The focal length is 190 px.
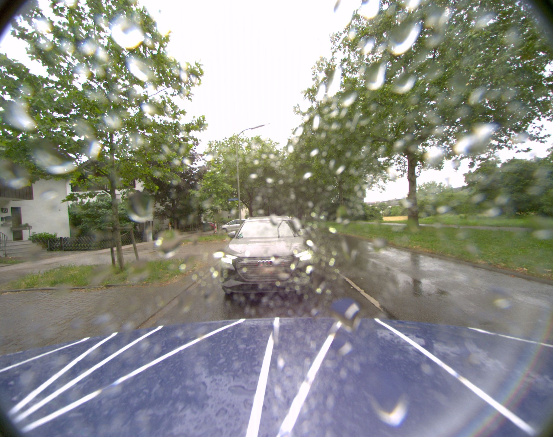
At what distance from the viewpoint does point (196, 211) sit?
26477 millimetres

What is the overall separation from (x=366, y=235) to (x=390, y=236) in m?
2.54

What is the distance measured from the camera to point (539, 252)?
5897mm

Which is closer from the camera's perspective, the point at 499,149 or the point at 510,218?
the point at 499,149

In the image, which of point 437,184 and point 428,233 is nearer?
point 428,233

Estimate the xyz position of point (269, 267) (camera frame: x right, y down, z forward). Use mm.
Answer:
(-137, 797, 3326)

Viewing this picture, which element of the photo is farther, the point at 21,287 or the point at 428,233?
the point at 428,233

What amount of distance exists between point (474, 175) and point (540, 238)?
22.3 metres

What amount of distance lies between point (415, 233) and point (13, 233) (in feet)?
81.6

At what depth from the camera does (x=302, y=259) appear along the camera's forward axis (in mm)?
3539

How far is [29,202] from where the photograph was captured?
12817mm

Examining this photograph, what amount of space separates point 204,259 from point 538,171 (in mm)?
31302

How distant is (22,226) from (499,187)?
150ft

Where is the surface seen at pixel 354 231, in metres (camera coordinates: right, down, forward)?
(6.58, 0.94, 16.66)

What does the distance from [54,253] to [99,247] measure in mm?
2573

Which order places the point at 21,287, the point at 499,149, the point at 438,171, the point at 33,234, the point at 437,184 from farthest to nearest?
the point at 437,184, the point at 438,171, the point at 33,234, the point at 499,149, the point at 21,287

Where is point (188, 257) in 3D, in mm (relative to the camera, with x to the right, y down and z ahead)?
(-4145, 1716, 8996)

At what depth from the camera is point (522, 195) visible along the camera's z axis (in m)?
19.6

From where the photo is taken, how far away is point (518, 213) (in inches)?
851

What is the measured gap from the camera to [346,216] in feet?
169

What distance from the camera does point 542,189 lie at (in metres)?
18.5

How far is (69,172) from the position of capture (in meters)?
4.83

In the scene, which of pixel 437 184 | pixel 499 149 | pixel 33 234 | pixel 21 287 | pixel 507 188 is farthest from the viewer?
pixel 437 184
